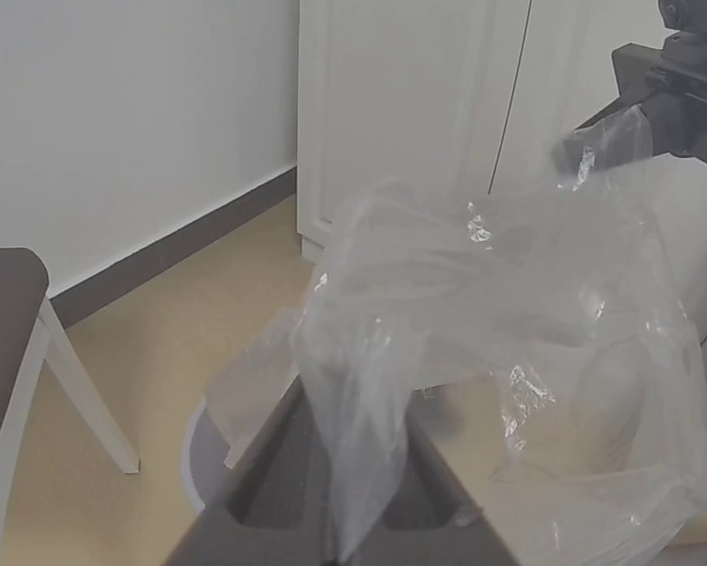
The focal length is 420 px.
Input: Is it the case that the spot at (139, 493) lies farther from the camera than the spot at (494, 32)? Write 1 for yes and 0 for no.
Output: 1
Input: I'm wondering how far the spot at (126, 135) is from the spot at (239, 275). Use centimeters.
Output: 41
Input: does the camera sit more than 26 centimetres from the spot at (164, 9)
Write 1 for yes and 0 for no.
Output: 1
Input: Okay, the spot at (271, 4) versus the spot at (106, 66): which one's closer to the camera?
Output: spot at (106, 66)
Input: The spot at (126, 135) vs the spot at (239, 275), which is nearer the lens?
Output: spot at (126, 135)
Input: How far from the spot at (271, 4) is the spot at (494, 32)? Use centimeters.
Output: 59
